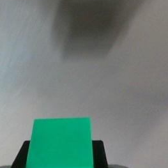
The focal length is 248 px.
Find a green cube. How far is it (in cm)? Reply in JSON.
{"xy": [60, 161], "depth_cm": 12.4}
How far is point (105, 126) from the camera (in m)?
0.276
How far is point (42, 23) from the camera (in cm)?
18.7
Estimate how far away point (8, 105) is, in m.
0.245
